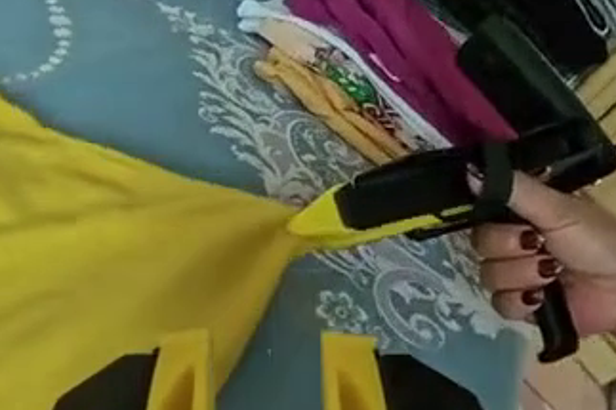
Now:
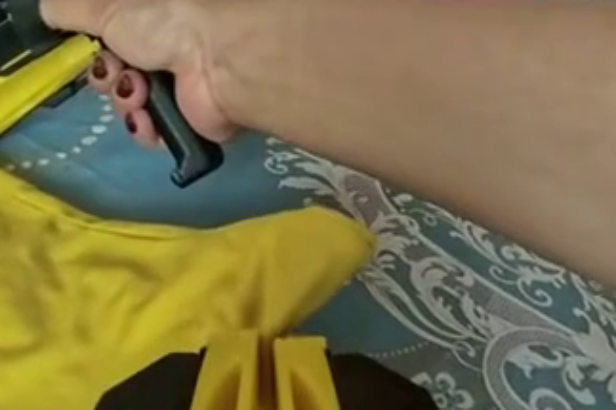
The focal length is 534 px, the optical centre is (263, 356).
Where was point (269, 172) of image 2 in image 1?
[202, 119]
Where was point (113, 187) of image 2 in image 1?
[72, 110]
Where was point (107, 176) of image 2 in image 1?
[66, 100]
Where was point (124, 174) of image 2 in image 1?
[81, 101]
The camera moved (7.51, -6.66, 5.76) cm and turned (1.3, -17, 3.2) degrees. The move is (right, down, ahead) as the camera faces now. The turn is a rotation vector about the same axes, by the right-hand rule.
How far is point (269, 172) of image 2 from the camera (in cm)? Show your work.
Same point in image 1: (202, 119)
Lens distortion: too large to triangulate
Depth ≈ 46.6 cm
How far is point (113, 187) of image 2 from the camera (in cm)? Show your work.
Same point in image 1: (72, 110)
Lens distortion: too large to triangulate
Depth ≈ 42.3 cm
